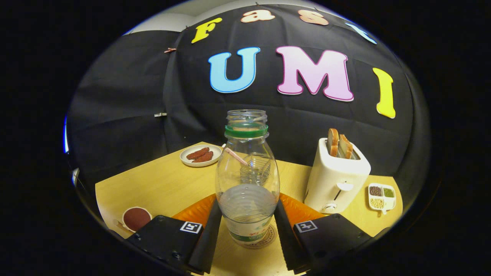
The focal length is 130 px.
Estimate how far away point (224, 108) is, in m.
0.65
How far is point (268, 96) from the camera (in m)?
0.52
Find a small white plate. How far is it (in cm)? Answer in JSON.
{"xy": [215, 148], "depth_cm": 61.7}
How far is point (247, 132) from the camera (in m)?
0.09
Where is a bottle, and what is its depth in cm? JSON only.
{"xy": [247, 176], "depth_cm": 9.1}
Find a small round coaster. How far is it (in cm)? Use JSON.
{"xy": [271, 233], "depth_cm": 17.3}
